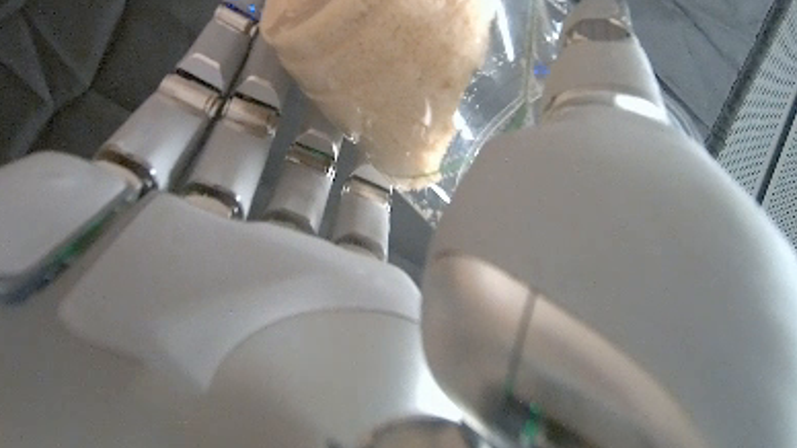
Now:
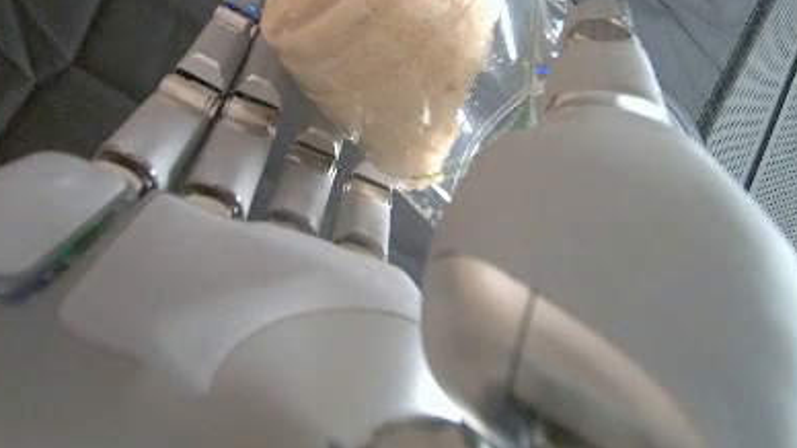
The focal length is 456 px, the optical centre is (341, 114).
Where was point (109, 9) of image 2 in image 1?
[124, 33]
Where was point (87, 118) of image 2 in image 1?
[104, 141]
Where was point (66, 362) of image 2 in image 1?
on the gripper
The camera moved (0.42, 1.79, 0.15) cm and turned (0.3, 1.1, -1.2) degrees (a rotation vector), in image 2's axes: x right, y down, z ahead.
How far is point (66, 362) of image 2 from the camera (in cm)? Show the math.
In image 1: it moves with the camera, so can't triangulate
Depth by eye ≈ 5.2 cm
